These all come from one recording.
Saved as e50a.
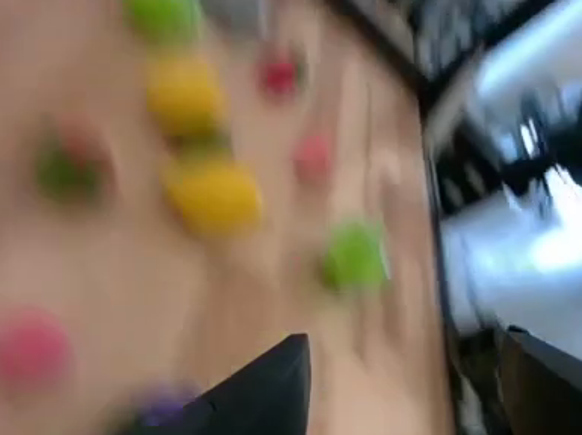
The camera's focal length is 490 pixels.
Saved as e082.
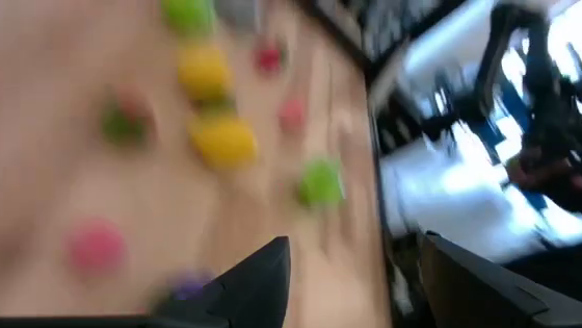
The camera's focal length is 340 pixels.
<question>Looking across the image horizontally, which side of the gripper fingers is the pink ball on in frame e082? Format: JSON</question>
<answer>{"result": "left"}</answer>
